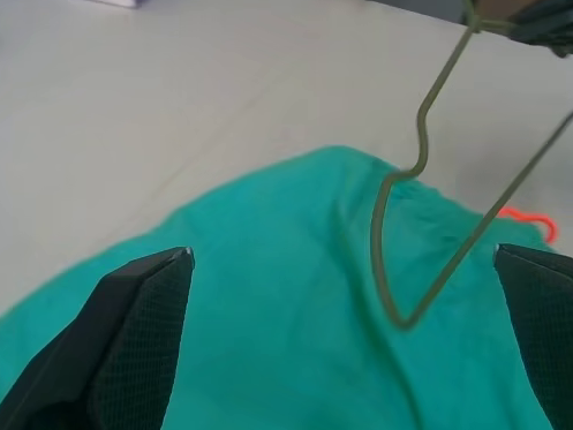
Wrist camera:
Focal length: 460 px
Question: For this image, determine the depth of the point at (353, 277).
[a] 13.1 centimeters [b] 24.9 centimeters [c] 3.6 centimeters [d] 6.9 centimeters
Answer: b

Question: Quick one: depth of the point at (514, 23)?
[a] 43.2 centimeters [b] 23.8 centimeters
Answer: b

Question: Tell me the distance from the camera to the point at (294, 289).
[a] 24.4 centimeters [b] 40.0 centimeters [c] 14.9 centimeters
Answer: a

